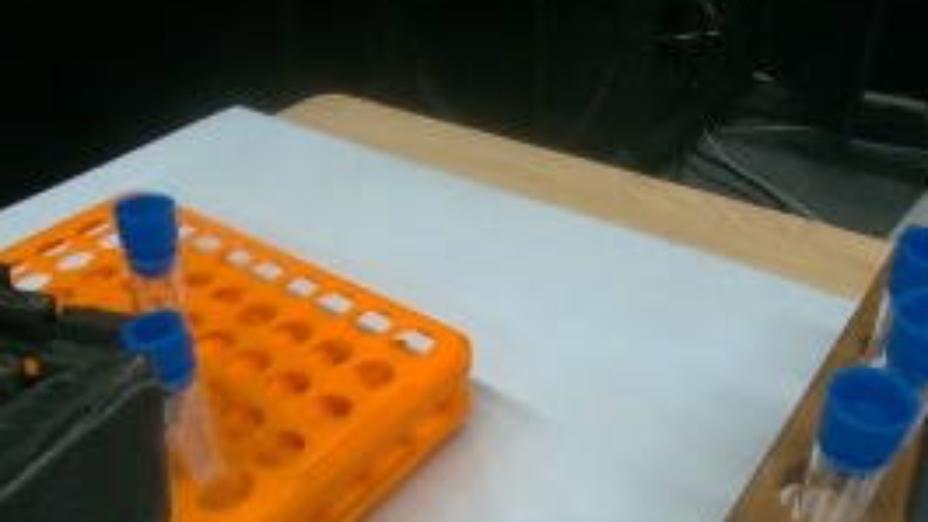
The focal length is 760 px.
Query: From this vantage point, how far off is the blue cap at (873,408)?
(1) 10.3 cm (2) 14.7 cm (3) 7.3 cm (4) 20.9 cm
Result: (2) 14.7 cm
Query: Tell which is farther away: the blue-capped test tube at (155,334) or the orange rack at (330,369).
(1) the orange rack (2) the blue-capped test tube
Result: (1) the orange rack
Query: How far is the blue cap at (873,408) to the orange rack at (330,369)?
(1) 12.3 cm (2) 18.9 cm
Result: (2) 18.9 cm
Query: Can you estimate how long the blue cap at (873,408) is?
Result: 2.1 cm.
